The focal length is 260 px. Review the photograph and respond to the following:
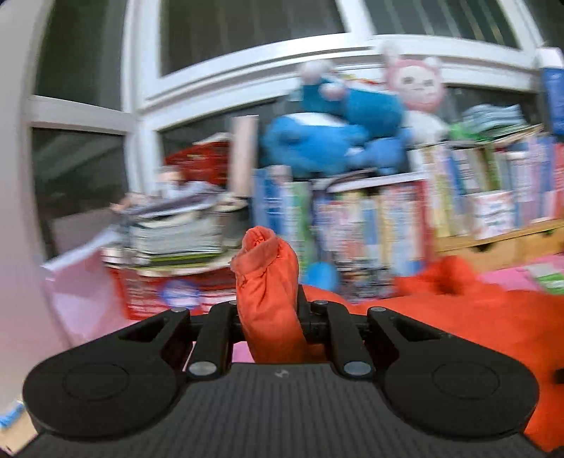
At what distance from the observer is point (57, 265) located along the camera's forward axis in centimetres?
37.2

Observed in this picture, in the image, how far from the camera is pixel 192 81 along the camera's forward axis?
635 mm

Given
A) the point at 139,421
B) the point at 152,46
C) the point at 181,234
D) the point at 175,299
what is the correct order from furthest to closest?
1. the point at 152,46
2. the point at 175,299
3. the point at 181,234
4. the point at 139,421

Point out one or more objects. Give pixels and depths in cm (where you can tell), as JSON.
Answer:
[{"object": "red box", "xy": [144, 296], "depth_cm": 52.7}, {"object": "jacket", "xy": [268, 278]}]

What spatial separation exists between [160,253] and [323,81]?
17.79 inches

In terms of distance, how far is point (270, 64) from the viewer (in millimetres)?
598

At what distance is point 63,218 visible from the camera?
430mm

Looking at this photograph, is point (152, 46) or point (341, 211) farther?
point (152, 46)

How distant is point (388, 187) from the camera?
1.628ft

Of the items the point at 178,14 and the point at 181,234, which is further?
the point at 178,14

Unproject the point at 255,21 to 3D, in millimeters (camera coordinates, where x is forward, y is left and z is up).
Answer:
(681, 85, 688)

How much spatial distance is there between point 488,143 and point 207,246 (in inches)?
26.10

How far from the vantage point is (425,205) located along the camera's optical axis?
1.513 feet

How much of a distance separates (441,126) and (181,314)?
67.6 cm

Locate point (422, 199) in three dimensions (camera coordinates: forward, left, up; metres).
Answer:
(0.467, -0.278, 0.055)

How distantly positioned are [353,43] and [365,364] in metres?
0.73

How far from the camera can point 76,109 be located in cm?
44.6

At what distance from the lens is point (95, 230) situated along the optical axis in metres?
0.52
